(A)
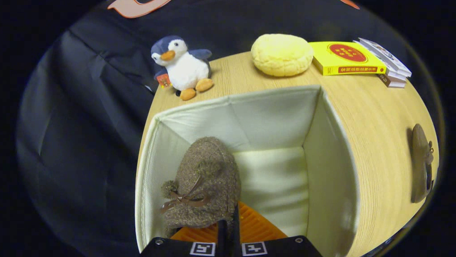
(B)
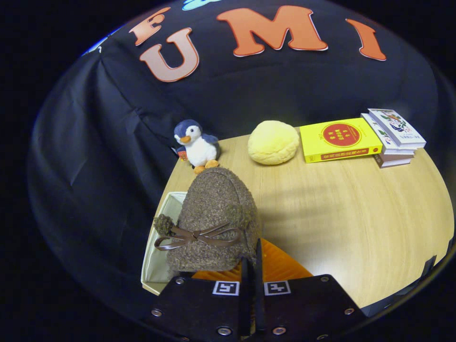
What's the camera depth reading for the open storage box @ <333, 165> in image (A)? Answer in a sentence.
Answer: I'd estimate 11.4 cm.
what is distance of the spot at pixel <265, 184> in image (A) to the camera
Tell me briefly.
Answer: About 23.6 cm from the camera.
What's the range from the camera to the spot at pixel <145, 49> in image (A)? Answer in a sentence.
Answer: The spot at pixel <145, 49> in image (A) sits about 54.8 cm away.
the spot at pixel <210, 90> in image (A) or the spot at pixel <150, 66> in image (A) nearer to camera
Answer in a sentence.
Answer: The spot at pixel <210, 90> in image (A) is the nearer one.
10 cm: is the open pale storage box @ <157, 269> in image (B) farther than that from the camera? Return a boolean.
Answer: true
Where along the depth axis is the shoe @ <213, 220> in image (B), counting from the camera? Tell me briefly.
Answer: Close to 12.8 cm.
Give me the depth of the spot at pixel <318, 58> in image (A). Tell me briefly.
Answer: Depth: 32.2 cm.
